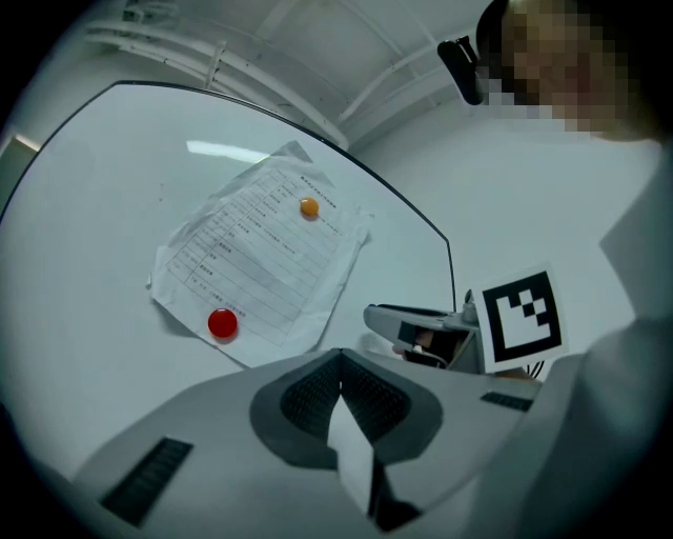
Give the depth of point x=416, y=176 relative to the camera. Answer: 102.1 cm
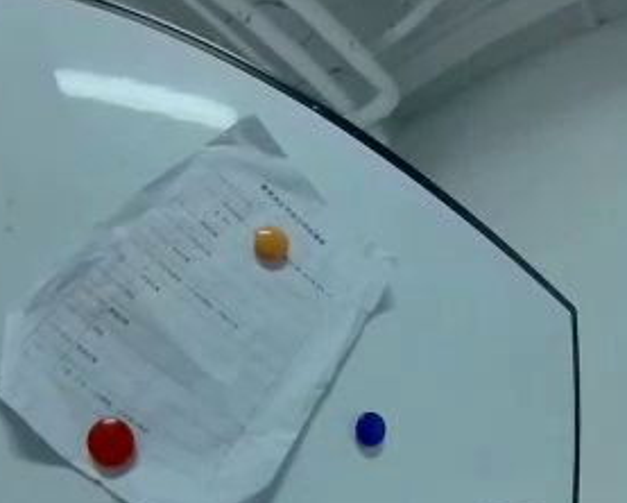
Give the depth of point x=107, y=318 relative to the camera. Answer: 22.8 cm
